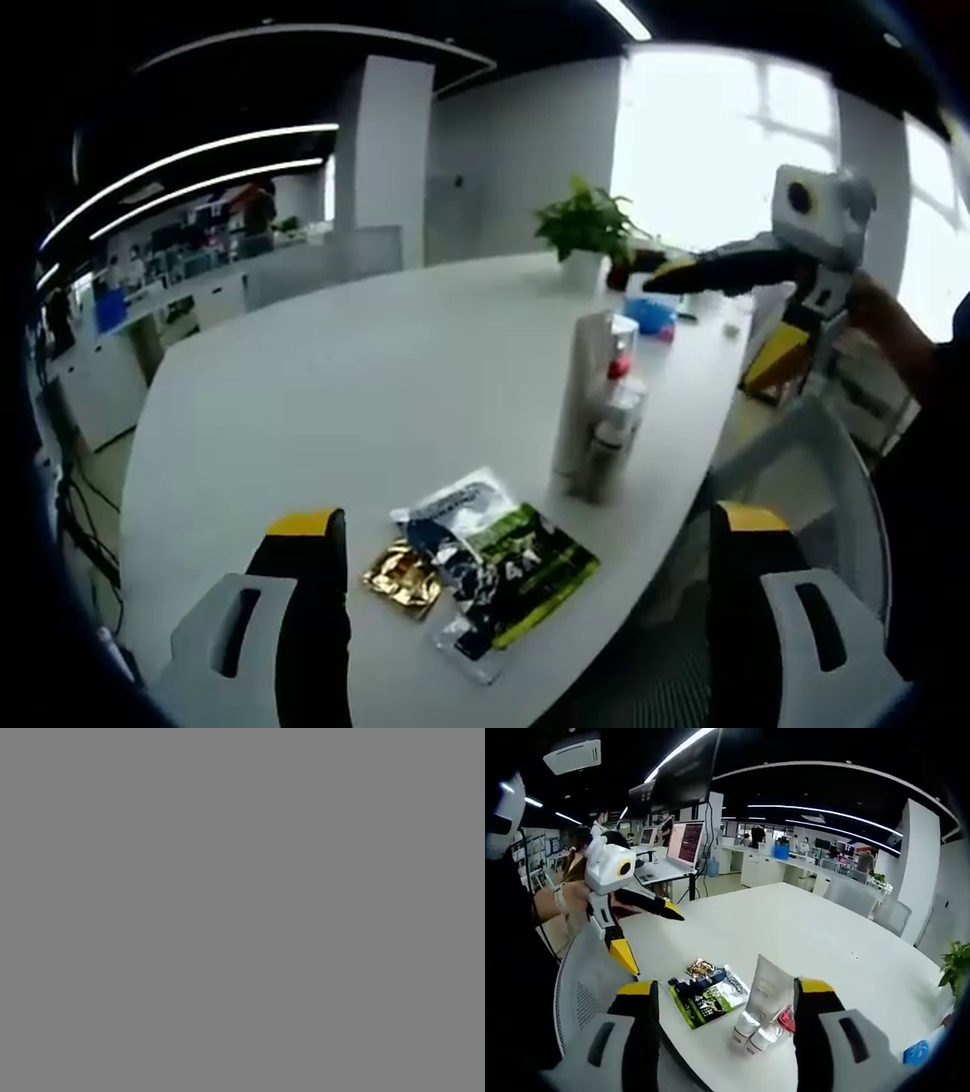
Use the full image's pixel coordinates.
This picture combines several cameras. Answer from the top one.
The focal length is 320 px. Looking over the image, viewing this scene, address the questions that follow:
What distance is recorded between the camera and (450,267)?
1215 millimetres

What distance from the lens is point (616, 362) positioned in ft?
0.913

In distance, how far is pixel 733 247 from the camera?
19.3 centimetres

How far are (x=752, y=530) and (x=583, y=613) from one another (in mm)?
189

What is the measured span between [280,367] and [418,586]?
501mm

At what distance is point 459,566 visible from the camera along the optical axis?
0.227m

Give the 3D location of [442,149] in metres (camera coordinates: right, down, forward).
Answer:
(-0.786, -2.371, 2.731)

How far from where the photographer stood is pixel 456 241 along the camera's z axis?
3.101 metres

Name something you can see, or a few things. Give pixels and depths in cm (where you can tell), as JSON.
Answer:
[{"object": "mesh chair", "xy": [790, 471]}, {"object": "plant", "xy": [590, 224], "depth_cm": 92.0}]

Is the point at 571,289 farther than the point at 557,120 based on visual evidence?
No

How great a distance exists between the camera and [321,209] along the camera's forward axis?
401.4 cm

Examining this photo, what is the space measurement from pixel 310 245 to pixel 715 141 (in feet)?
7.963

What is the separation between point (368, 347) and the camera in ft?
1.863

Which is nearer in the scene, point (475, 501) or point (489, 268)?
point (475, 501)

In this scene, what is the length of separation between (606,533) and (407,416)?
0.914ft

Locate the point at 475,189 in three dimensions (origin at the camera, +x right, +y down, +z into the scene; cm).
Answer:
(-39.5, -176.9, 272.7)

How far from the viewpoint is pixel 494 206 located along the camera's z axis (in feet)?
8.877

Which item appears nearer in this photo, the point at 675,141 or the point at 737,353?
the point at 737,353
